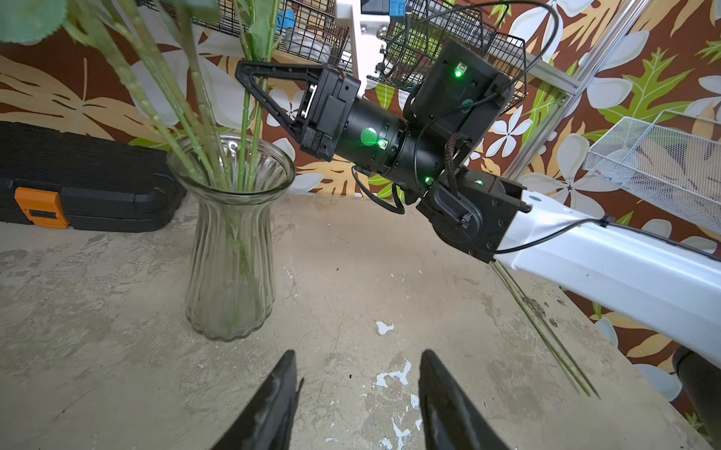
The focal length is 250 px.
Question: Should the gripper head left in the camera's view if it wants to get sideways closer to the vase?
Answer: yes

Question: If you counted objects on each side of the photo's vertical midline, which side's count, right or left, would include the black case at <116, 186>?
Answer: left

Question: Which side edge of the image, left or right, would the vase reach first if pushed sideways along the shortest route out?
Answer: left

